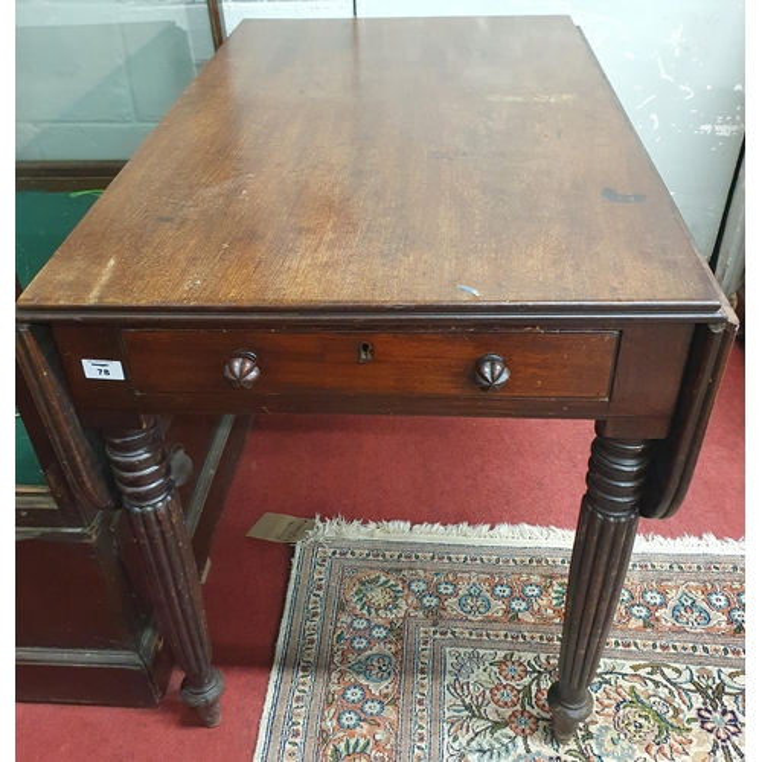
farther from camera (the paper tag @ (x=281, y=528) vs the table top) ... The paper tag
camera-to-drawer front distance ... 40.8 inches
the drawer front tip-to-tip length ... 16.5 inches
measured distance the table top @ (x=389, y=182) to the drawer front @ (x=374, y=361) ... 8.3 inches
